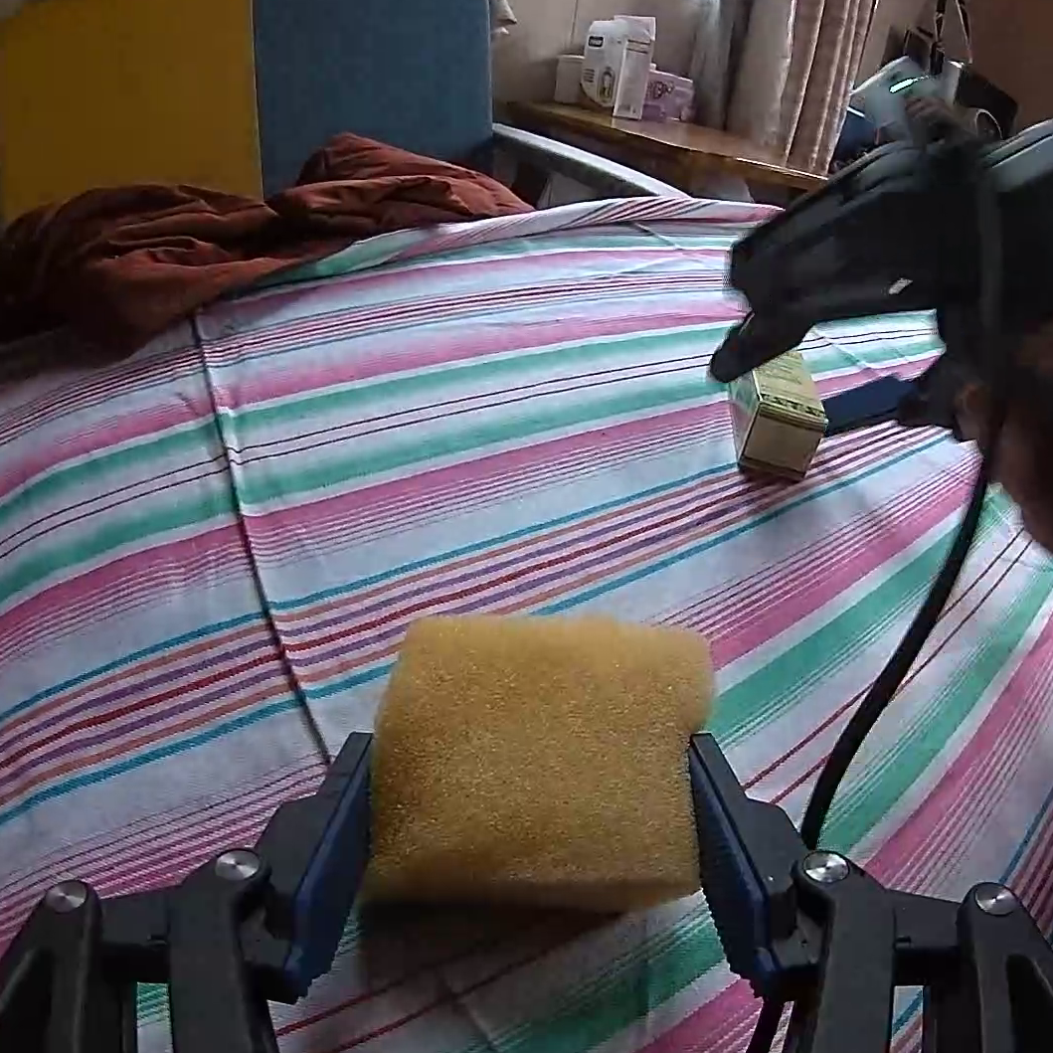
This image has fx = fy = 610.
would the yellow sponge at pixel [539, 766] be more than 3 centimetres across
Yes
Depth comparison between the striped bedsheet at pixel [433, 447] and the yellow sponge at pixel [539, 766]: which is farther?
The striped bedsheet
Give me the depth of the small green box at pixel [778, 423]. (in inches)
8.6 inches
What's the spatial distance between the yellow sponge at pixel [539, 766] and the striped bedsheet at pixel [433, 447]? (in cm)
14.3 centimetres
